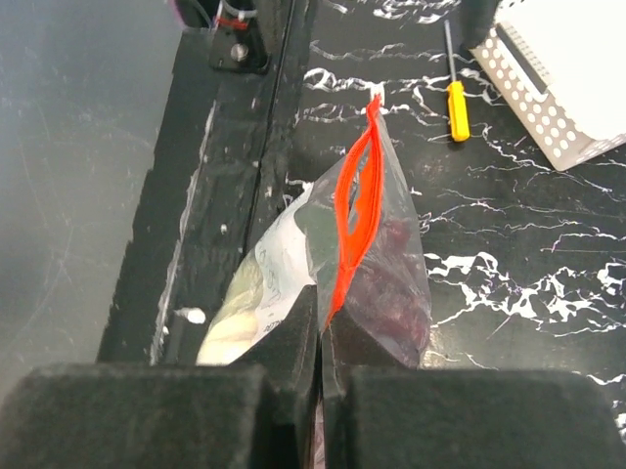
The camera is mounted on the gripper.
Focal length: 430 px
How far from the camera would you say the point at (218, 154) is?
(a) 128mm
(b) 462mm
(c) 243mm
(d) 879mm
b

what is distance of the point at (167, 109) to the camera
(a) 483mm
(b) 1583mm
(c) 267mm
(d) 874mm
a

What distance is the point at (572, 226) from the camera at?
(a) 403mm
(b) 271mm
a

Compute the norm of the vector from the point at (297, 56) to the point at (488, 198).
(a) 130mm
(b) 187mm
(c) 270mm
c

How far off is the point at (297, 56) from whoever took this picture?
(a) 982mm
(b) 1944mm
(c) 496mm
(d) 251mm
c

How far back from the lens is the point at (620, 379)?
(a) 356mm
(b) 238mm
a

